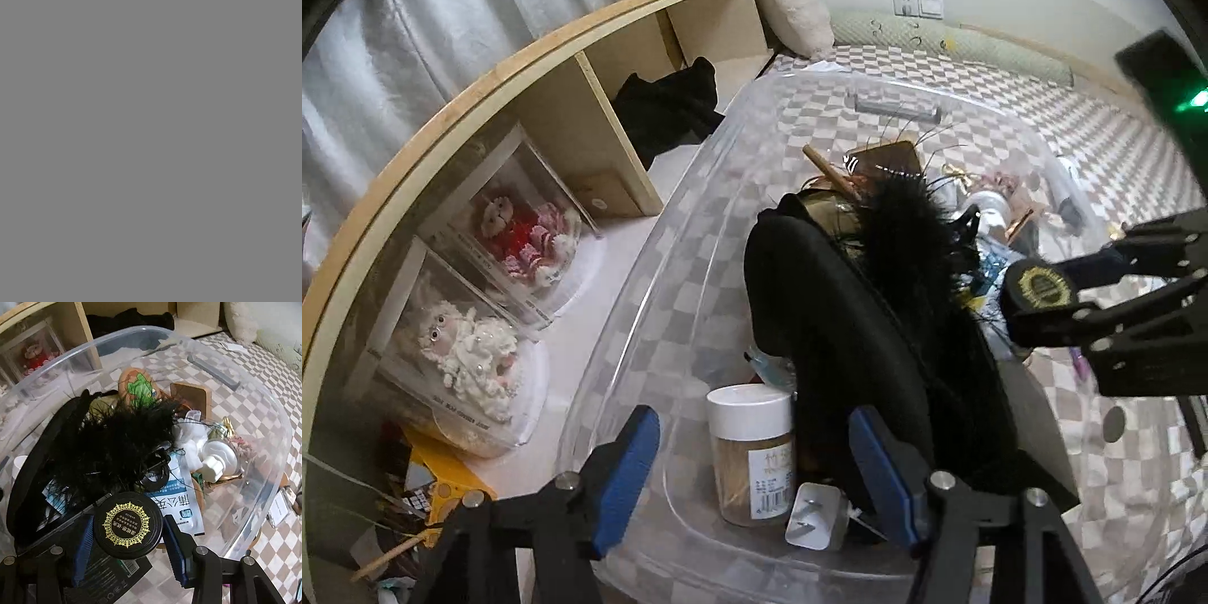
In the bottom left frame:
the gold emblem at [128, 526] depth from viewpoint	106 mm
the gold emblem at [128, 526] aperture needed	31 mm
